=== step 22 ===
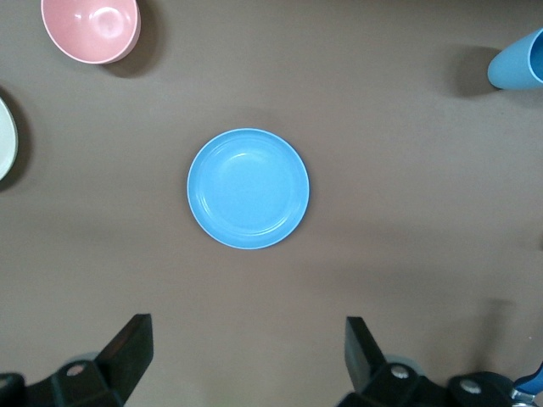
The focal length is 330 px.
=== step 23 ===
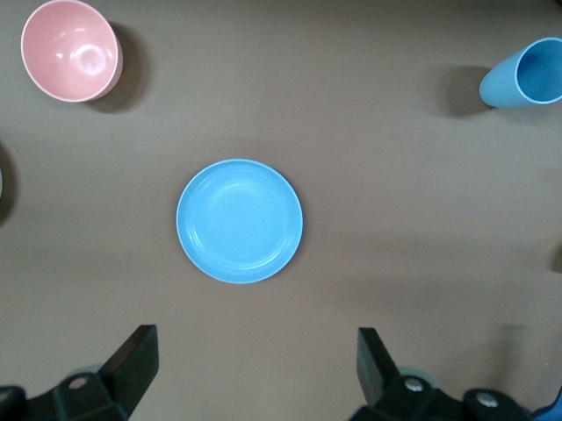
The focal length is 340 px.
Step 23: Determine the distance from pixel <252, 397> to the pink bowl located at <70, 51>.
64.3 centimeters
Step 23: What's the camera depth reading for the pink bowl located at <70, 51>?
51.0 centimeters
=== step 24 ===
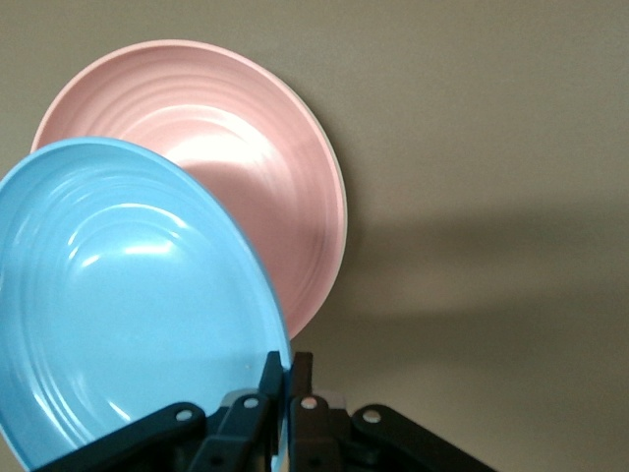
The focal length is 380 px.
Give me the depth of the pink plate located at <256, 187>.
24.5 centimeters
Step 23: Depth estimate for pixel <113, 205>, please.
55.7 centimeters
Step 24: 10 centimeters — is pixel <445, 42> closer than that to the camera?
no
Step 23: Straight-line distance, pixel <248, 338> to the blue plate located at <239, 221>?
20.7 centimeters
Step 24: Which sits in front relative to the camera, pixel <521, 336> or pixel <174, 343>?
pixel <174, 343>
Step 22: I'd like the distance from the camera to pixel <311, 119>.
53.3 centimeters
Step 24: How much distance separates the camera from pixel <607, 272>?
22.6 centimeters
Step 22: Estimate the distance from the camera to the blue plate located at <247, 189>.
55.2 centimeters
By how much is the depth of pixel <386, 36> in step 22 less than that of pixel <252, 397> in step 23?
9.7 centimeters
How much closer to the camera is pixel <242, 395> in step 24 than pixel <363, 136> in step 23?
41.1 centimeters
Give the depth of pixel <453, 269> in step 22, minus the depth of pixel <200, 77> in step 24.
35.2 centimeters
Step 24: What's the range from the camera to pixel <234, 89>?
22.5 centimeters
